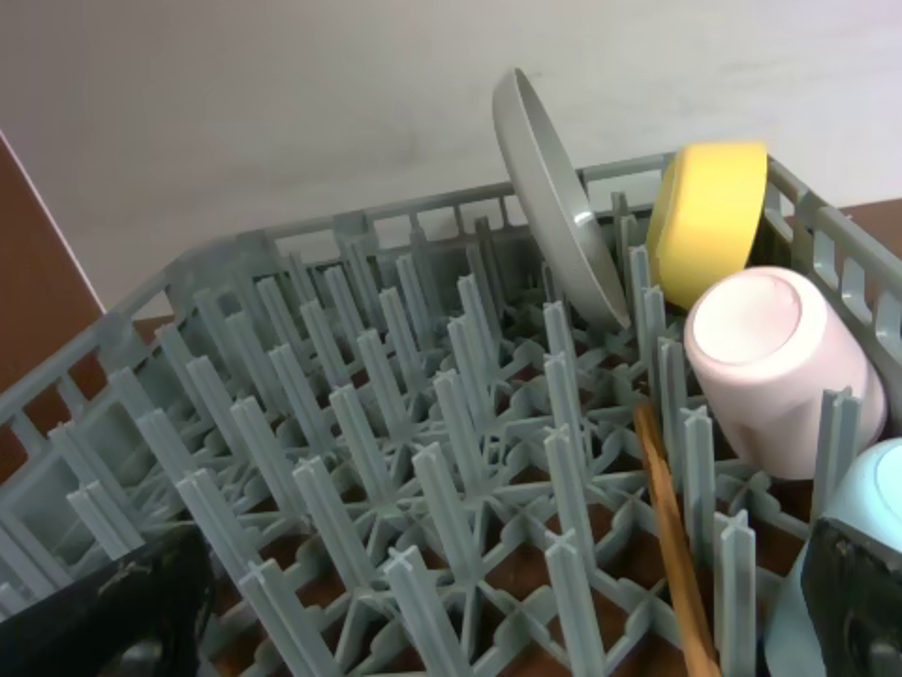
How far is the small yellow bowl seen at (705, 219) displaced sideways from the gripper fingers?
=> right by 11.2 cm
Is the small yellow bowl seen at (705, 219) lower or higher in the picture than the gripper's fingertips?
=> higher
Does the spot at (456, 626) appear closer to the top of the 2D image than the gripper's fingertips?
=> no
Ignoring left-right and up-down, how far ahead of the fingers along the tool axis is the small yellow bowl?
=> 27.7 cm
